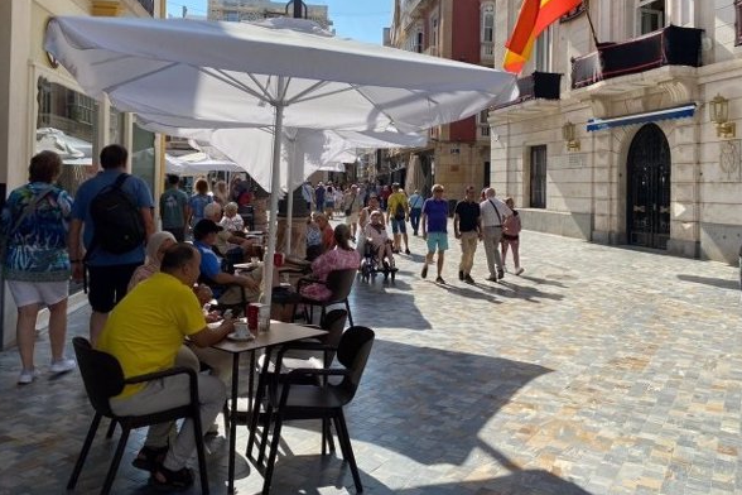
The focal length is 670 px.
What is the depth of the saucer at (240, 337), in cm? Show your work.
Opposite edges: (227, 336), (255, 336)
Real size: about 15.8 cm
Size in pixels = 255 - 227 = 28 px
Distance from the camera = focal length * real size / size in pixels = 670 * 15.8 / 28 = 378.1 cm
